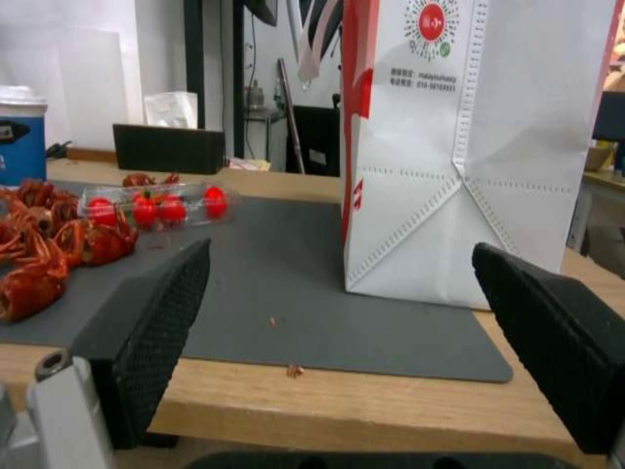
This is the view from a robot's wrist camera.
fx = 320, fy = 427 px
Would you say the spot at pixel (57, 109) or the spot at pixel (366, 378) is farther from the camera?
The spot at pixel (57, 109).
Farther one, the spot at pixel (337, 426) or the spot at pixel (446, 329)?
The spot at pixel (446, 329).
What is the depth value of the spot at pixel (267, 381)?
21.1 centimeters.
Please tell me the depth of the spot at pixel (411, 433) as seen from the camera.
18.7 centimeters.
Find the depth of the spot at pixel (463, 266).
30.0 centimeters.
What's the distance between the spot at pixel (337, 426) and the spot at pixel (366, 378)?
4.0 centimeters.
